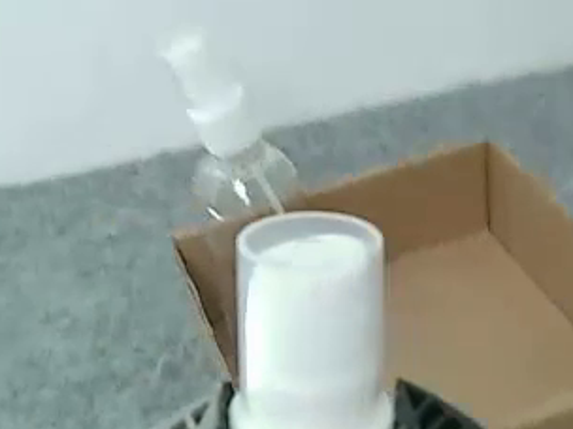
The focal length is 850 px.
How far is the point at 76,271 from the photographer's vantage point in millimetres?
532

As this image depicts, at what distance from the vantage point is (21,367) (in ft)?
1.561

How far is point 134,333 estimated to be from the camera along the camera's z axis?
0.480m

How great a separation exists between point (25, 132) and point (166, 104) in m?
0.101

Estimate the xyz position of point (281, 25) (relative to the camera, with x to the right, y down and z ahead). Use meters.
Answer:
(-0.003, -0.132, 0.609)

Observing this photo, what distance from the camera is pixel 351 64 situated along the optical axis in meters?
0.635

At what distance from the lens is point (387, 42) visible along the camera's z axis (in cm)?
62.8

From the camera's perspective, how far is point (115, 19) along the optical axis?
1.938 ft

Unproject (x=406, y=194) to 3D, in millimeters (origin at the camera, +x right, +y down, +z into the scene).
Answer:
(66, -11, 466)

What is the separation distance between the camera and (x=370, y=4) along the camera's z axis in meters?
0.607

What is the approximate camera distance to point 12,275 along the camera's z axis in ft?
1.769

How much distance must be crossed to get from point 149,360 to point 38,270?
11.9 centimetres

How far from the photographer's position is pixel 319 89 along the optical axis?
644 millimetres

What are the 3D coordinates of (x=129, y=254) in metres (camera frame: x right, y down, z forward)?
(-0.097, 0.026, 0.536)

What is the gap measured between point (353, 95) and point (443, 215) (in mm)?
195

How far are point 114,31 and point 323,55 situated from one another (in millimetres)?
147
